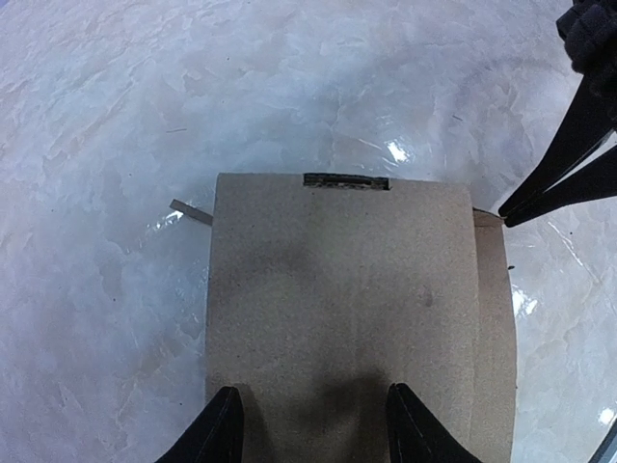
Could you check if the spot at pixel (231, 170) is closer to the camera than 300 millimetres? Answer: Yes
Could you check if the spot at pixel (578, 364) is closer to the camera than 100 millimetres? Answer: No
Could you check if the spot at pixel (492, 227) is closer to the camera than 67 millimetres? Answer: No
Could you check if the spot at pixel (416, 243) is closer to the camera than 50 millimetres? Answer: No
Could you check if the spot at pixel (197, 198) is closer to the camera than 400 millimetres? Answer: Yes
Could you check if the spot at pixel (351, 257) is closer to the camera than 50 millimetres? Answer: No
